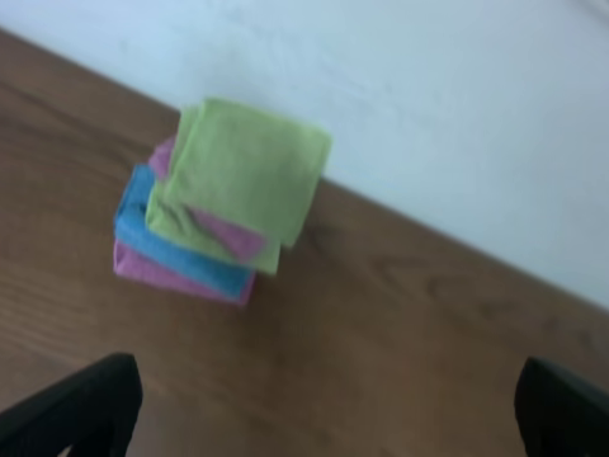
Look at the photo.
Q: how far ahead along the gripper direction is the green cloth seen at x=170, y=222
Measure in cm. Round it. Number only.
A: 30
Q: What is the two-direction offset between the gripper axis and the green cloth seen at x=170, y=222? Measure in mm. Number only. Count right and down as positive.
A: -153, 103
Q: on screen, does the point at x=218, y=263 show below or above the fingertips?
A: above
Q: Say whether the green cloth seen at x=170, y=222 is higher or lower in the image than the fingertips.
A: higher
